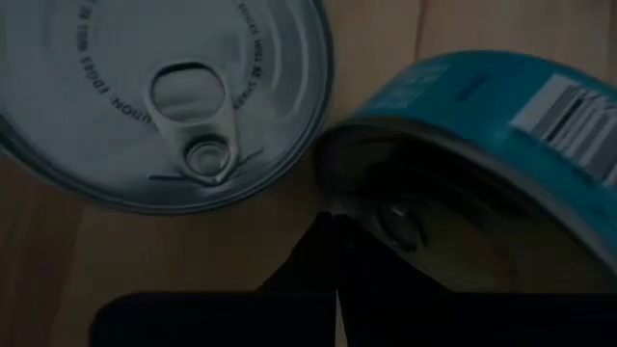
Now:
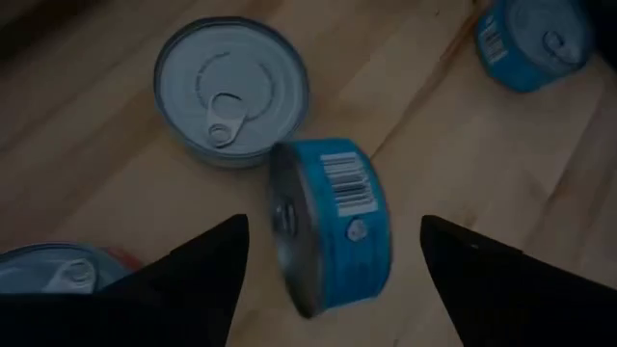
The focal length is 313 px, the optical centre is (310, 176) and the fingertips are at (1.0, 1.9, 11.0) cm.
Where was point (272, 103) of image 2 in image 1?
[262, 48]
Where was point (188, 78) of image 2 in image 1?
[67, 78]
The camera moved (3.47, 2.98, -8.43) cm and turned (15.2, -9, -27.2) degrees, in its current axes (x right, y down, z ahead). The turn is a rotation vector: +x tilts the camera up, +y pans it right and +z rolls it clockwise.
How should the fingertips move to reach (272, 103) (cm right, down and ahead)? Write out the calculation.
Same point in image 1: (262, 48)
Lens distortion: small
With the camera's turn undone = (262, 48) rotated by (-15.2, 9, 27.2) degrees = (352, 139)
Shift in x = 352 − 272 = 80 px
Pixels from centre = 352 − 310 = 42 px
Depth = (focal length × move right − pixels from centre × move ahead) / shift = (313 × 3.47 − 42 × (-8.43)) / 80 = (1086.11 − (-354.06)) / 80 = 1440.17 / 80 = 18.0 cm
Right of the camera = (x − centre x) × depth / focal length = (272 − 310) × 18.0 / 313 = -2.2 cm
Down from the camera = (y − centre y) × depth / focal length = (103 − 176) × 18.0 / 313 = -4.2 cm
From the fingertips = (right, down, depth) − fingertips = (-2.2, -4.2, 18.0) − (1.0, 1.9, 11.0) = (-3.2, -6.1, 7.0) cm
Between the fingers? no
